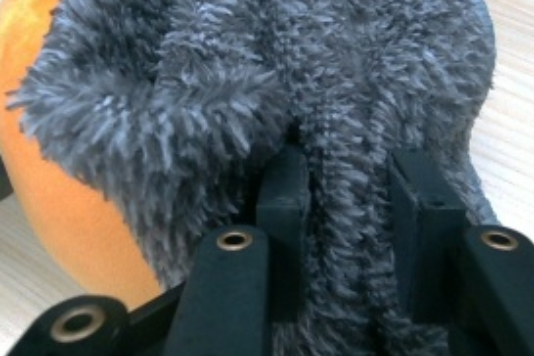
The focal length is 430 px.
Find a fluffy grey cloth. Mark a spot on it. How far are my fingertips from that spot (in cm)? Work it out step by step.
Where the fingertips would meet: pixel (338, 169), depth ≈ 11.2 cm
Fluffy grey cloth: pixel (282, 57), depth ≈ 10.1 cm
Forward = object depth − fingertip depth = 10.1 − 11.2 = -1.1 cm
Right of the fingertips ≈ -1.4 cm
Down from the fingertips ≈ -2.7 cm
Distance = √(forward² + right² + down²) = √((-1.1)² + (-1.4)² + (-2.7)²) = 3.2 cm
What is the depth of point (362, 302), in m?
0.089
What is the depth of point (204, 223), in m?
0.087
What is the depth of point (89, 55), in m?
0.092
